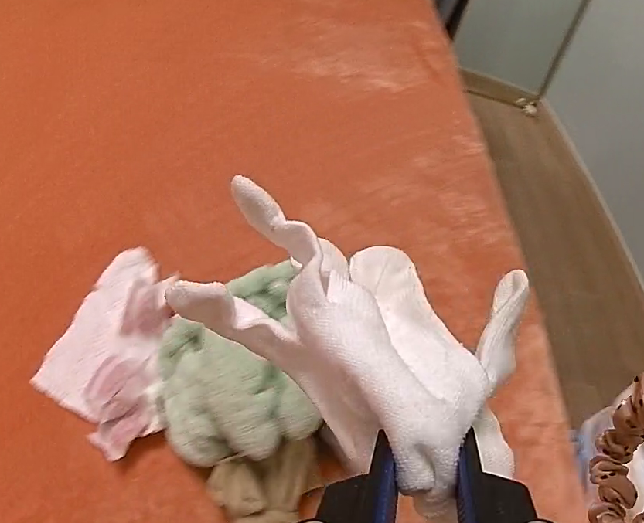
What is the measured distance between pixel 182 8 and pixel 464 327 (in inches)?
31.64

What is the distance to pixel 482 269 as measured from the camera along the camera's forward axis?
1.579 feet

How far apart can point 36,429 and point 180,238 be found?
0.712 feet

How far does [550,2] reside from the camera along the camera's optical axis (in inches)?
66.25

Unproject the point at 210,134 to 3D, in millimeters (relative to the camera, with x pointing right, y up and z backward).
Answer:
(-138, 153, -552)

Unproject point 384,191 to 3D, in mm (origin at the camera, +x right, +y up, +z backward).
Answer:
(69, 79, -534)

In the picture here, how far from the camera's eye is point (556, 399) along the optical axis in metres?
0.395

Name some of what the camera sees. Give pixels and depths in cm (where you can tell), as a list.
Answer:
- pink-and-white cloth (107, 358): 33.1 cm
- white knitted glove (400, 343): 12.0 cm
- scrunchie (623, 466)
- orange bed (113, 125): 54.0 cm

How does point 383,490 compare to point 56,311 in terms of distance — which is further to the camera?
point 56,311

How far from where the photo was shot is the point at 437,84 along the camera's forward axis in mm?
770

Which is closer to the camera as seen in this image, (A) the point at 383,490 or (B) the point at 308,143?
(A) the point at 383,490

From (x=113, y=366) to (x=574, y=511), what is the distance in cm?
38.3

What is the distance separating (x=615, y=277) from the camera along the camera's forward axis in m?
1.301

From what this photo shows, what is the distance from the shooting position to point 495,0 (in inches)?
67.29

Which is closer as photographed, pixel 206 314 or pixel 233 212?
pixel 206 314

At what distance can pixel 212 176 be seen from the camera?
1.653 ft

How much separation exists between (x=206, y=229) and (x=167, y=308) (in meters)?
0.114

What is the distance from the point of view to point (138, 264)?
39.7 cm
